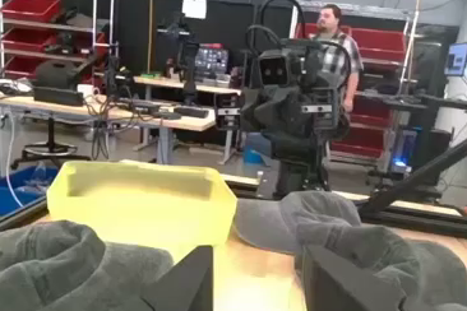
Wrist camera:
If I'm the end effector, what's the offset to the grey hat at 64,279 from my fingertips? I need it in centimetres. A rough figure will do.

The grey hat at 64,279 is 16 cm to the left, 15 cm down and 23 cm forward.

